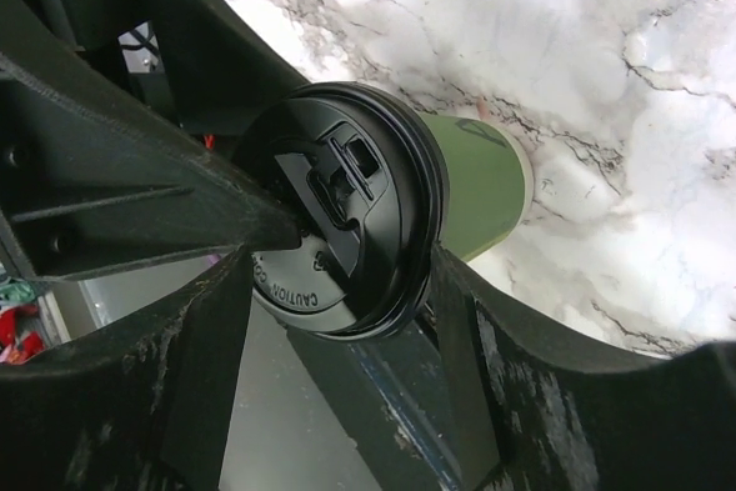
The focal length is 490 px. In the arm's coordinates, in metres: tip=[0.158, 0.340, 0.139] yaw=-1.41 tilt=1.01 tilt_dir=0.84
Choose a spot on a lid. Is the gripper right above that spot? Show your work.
Lid: at (339, 150)
Where the gripper would land: (347, 256)
Offset right in the image ~ -0.004 m
Offset up in the image ~ 0.032 m
Image right, in the arm's axes = (cos(yaw), sin(yaw)) = (cos(-1.41), sin(-1.41)) = (0.160, -0.987)
Image up, in the arm's axes = (-sin(yaw), cos(yaw)) = (0.987, 0.160)
Move = offset right * image right + offset up * image up = -0.004 * (0.160, -0.987) + 0.032 * (0.987, 0.160) = (0.031, 0.009) m
Target = tip + move = (0.158, 0.340) + (0.031, 0.009) = (0.189, 0.349) m
Length of the move = sqrt(0.031**2 + 0.009**2) = 0.032 m
Lined up (within 0.02 m)? 0.032 >= 0.02, so no
